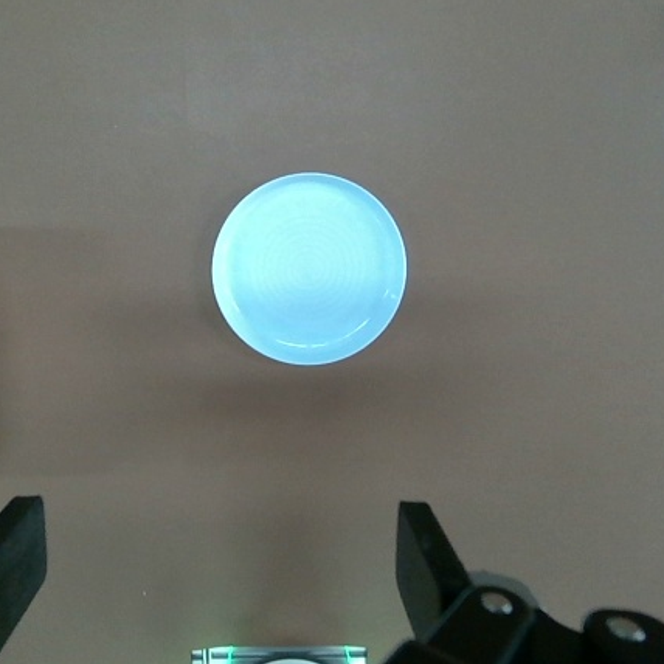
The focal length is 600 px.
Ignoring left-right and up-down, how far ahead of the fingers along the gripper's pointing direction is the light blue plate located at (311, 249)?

0.431 m

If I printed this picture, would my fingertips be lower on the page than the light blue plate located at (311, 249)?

yes

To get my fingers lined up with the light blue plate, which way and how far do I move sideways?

right: 0.057 m

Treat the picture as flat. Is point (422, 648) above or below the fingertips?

below

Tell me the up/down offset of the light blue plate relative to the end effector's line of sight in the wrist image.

up: 0.057 m

